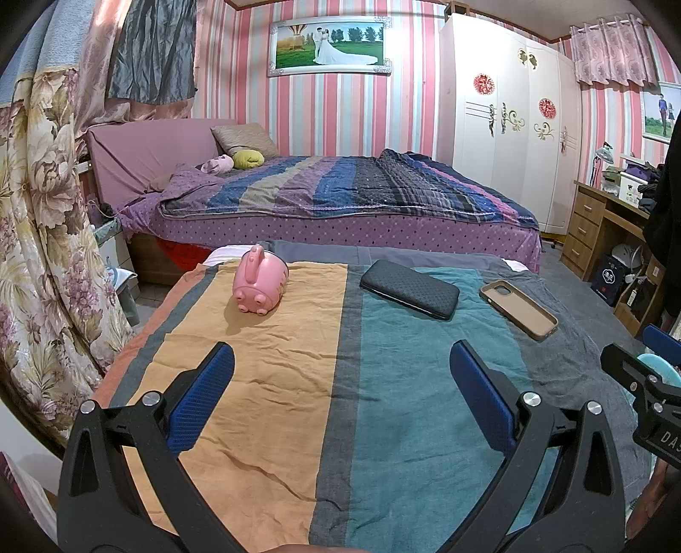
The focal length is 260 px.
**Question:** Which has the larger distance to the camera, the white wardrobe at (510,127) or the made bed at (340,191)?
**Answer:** white wardrobe

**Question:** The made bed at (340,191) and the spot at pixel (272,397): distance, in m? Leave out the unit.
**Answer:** 0.864

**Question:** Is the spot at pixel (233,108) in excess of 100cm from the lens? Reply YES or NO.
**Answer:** YES

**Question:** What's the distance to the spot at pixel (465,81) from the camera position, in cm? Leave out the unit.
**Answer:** 163.0

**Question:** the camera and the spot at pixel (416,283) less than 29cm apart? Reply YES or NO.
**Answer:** NO

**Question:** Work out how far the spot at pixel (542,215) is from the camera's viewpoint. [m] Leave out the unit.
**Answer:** 2.056

